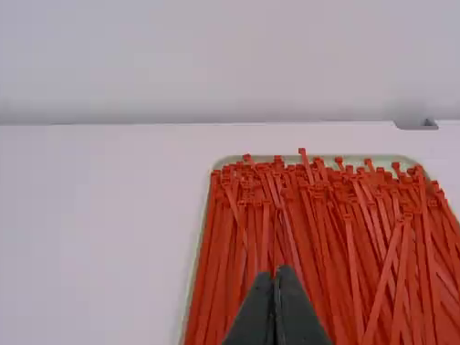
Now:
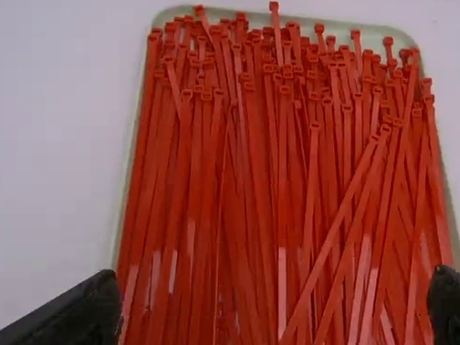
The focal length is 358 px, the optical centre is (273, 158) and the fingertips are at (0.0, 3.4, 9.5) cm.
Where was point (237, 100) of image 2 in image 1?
[281, 206]
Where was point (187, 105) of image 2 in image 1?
[242, 211]
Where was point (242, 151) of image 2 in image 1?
[288, 239]
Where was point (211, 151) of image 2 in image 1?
[263, 241]
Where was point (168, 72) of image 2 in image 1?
[226, 192]
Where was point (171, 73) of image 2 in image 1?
[228, 193]
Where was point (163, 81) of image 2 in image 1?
[223, 200]
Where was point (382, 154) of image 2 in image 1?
[410, 233]
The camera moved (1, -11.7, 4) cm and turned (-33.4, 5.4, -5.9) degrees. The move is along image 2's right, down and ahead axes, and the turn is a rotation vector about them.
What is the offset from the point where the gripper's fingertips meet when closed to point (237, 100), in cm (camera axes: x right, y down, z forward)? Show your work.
Same point in image 1: (281, 206)
Lens distortion: small
Corrected for the turn = (281, 206) rotated by (33.4, -5.4, 5.9) degrees = (252, -16)
Disparity in y = -16 - 100 = -116 px
Pixels from centre = -16 - 158 = -174 px
Depth = (focal length * move down - pixels from centre * move ahead) / disparity = (358 * (-11.7) - (-174) * 4) / (-116) = (-4188.6 - (-696)) / (-116) = -3492.6 / (-116) = 30.1 cm
Right of the camera = (x - centre x) * depth / focal length = (237 - 273) * 30.1 / 358 = -3.0 cm
Down from the camera = (y - centre y) * depth / focal length = (100 - 158) * 30.1 / 358 = -4.9 cm
Offset = (right, down, depth) - fingertips = (-3.0, -4.9, 30.1) - (0.0, 3.4, 9.5) = (-3.0, -8.3, 20.6) cm
Between the fingers? no
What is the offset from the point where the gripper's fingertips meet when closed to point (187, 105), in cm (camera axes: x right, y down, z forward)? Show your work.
Same point in image 1: (242, 211)
Lens distortion: small
Corrected for the turn = (242, 211) rotated by (33.4, -5.4, 5.9) degrees = (208, -15)
Disparity in y = -15 - 105 = -120 px
Pixels from centre = -15 - 158 = -173 px
Depth = (focal length * move down - pixels from centre * move ahead) / disparity = (358 * (-11.7) - (-173) * 4) / (-120) = (-4188.6 - (-692)) / (-120) = -3496.6 / (-120) = 29.1 cm
Right of the camera = (x - centre x) * depth / focal length = (187 - 273) * 29.1 / 358 = -7.0 cm
Down from the camera = (y - centre y) * depth / focal length = (105 - 158) * 29.1 / 358 = -4.3 cm
Offset = (right, down, depth) - fingertips = (-7.0, -4.3, 29.1) - (0.0, 3.4, 9.5) = (-7.0, -7.7, 19.6) cm
Between the fingers? no
